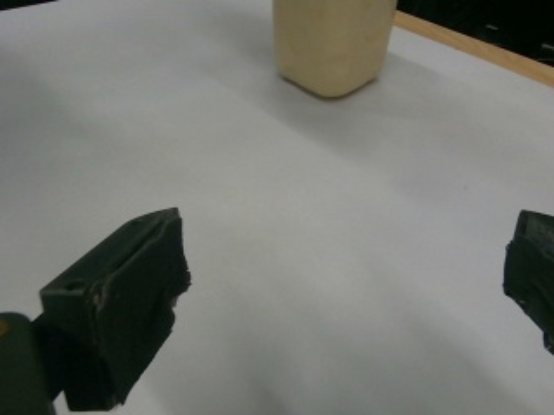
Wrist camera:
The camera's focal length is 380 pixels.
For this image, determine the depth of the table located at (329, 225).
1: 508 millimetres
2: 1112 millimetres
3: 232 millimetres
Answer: 3
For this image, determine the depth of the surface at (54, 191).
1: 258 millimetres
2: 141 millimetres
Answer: 1
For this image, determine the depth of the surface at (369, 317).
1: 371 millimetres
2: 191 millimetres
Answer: 2
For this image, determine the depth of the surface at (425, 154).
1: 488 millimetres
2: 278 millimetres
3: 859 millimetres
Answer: 2
